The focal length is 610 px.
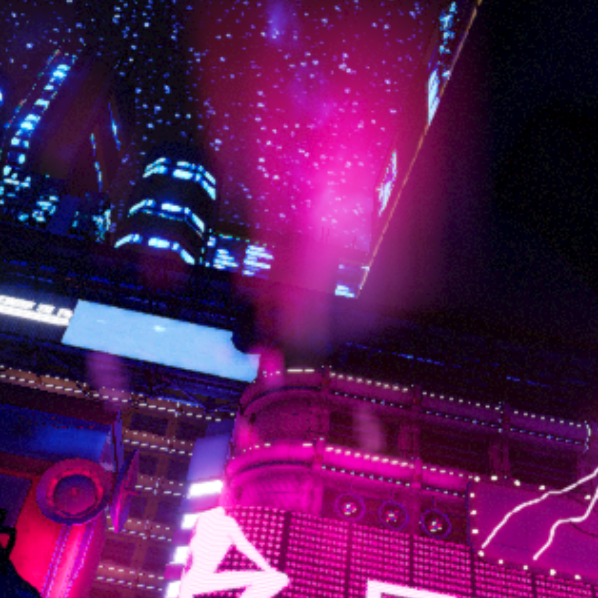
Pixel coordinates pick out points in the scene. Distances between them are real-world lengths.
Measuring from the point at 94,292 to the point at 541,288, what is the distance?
159ft

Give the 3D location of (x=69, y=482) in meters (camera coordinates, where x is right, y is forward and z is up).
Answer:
(-13.27, 33.02, -10.64)

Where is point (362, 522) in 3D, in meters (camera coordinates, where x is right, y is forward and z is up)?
(3.13, 28.83, -11.11)

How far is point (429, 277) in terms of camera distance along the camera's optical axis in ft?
229

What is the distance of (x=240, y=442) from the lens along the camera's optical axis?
122 feet

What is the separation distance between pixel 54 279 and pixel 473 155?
3878 cm

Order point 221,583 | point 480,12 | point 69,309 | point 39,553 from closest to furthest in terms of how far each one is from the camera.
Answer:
point 221,583 < point 39,553 < point 69,309 < point 480,12

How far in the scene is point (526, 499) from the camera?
96.0ft

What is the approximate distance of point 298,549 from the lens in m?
25.2

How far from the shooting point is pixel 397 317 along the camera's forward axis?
43804mm

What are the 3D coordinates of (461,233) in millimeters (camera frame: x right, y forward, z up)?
(16247, 65235, 5962)

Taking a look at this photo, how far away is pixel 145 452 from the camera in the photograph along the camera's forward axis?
59477 millimetres

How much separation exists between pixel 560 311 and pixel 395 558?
2079 inches

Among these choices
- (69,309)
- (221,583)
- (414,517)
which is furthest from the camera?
(69,309)

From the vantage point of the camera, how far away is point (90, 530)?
3312 centimetres

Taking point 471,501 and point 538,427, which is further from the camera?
point 538,427

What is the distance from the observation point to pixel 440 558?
2626cm

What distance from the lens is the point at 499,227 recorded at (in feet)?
211

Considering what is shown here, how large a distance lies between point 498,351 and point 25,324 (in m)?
32.9

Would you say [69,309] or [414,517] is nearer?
[414,517]

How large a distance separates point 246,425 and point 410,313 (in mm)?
15397

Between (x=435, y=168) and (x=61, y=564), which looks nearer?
(x=61, y=564)

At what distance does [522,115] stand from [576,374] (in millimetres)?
22973
